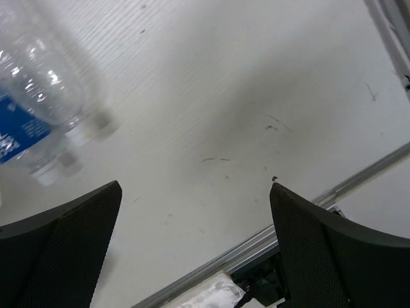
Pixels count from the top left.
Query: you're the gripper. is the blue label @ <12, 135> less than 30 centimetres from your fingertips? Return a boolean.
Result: true
